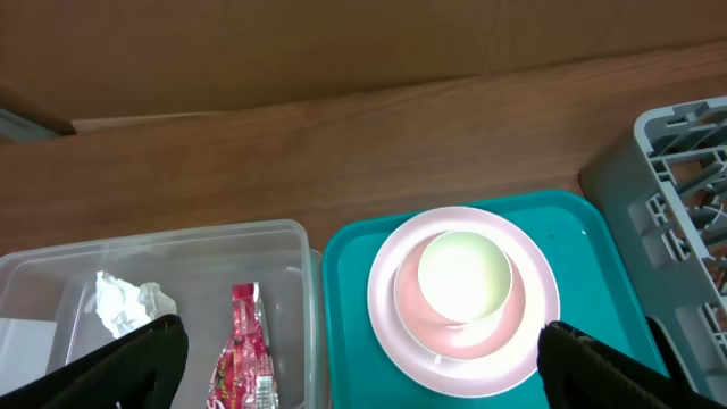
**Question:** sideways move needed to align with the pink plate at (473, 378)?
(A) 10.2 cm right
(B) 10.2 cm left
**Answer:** (A) 10.2 cm right

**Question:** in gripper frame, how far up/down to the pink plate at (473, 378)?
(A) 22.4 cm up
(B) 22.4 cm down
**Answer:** (B) 22.4 cm down

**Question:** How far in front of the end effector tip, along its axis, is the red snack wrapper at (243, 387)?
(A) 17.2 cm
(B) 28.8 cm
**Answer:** (A) 17.2 cm

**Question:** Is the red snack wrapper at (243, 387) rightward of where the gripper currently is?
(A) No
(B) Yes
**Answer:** (A) No

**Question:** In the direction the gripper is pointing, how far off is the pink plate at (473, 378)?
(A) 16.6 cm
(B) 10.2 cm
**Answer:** (A) 16.6 cm

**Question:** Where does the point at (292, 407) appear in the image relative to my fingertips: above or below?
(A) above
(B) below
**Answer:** (B) below

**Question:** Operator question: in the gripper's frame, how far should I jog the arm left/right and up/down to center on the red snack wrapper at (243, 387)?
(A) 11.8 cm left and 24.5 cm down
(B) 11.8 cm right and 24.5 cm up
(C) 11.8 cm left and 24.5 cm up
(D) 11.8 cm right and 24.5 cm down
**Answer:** (A) 11.8 cm left and 24.5 cm down

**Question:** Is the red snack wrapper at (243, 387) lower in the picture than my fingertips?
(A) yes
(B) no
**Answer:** (A) yes

